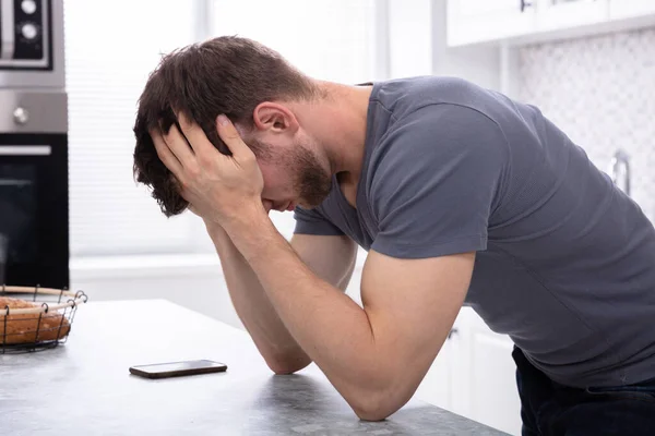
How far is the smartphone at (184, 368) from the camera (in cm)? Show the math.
Edge pixels: (130, 373), (226, 364)
Physical span across the view ≈ 14.0 cm
Span in pixels = sqrt((226 - 130)^2 + (373 - 364)^2) = 96 px
Focal length ≈ 940 px
Depth = focal length * physical span / span in pixels = 940 * 14.0 / 96 = 137.1 cm
